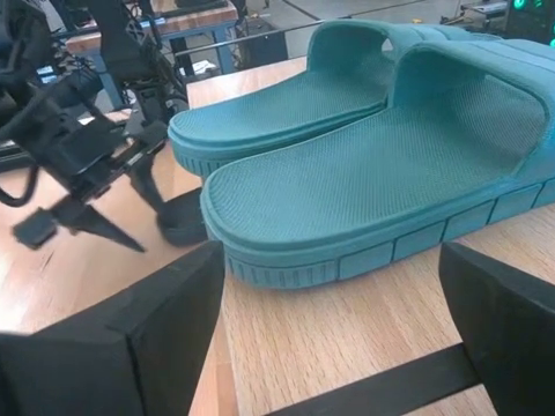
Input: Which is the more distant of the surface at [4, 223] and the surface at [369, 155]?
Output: The surface at [4, 223].
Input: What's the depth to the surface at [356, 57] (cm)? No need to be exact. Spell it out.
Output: Twenty-seven centimetres.
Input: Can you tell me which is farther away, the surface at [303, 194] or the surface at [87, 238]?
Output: The surface at [87, 238].
